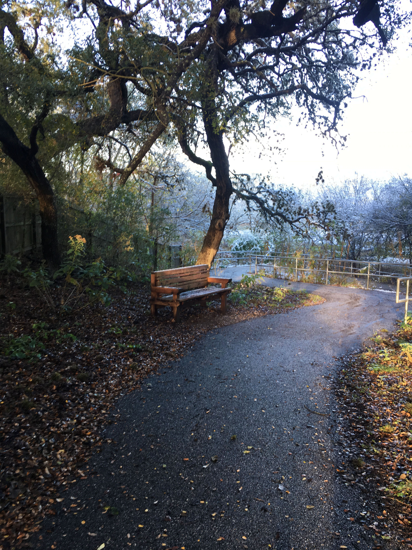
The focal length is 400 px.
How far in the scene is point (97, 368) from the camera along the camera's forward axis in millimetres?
4809

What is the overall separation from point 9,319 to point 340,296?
862cm

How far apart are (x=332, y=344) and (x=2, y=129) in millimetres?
6496

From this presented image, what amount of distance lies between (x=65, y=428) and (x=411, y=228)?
18.0 meters

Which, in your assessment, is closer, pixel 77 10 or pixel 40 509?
pixel 40 509

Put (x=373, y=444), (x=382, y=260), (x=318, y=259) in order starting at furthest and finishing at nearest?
1. (x=382, y=260)
2. (x=318, y=259)
3. (x=373, y=444)

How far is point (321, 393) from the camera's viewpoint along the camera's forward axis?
444 centimetres

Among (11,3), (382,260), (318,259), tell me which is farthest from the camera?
(382,260)

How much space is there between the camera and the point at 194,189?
85.6ft

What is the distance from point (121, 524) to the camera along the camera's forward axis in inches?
94.7

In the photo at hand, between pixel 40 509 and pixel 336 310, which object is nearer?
pixel 40 509

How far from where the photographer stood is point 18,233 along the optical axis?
7.99m

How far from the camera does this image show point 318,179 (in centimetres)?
938

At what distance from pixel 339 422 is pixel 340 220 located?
40.3ft

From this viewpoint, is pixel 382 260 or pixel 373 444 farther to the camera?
pixel 382 260

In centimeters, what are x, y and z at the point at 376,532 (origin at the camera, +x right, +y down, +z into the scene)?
(101, 152, 237)

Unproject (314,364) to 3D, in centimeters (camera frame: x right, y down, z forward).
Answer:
(146, 121, 539)

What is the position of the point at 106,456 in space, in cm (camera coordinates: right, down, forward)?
(-78, 142, 313)

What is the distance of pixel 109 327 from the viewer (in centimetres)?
614

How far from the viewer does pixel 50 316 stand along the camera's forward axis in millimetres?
5754

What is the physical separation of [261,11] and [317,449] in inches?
325

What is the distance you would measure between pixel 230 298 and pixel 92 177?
4166 millimetres

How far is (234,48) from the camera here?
9109 millimetres
